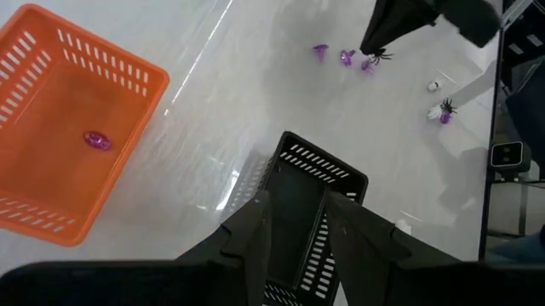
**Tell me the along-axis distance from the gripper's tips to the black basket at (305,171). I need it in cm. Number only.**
20.9

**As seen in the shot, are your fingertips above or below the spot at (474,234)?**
Above

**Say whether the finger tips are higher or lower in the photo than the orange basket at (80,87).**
Lower

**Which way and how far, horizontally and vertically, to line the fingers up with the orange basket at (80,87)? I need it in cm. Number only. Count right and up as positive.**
[-19.4, 2.8]

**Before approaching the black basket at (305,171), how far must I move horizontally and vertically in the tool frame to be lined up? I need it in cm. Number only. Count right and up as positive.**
[2.6, -7.5]

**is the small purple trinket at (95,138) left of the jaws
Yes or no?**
Yes

